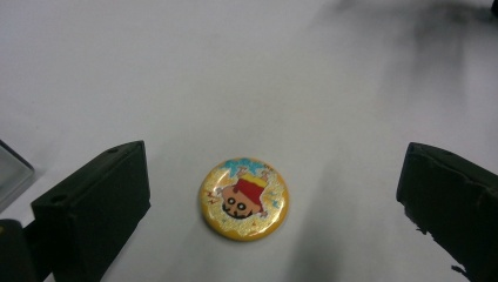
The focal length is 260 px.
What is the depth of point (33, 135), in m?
0.147
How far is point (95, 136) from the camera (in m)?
0.149
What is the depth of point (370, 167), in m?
0.149
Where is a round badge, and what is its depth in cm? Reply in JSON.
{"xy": [244, 195], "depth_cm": 12.8}
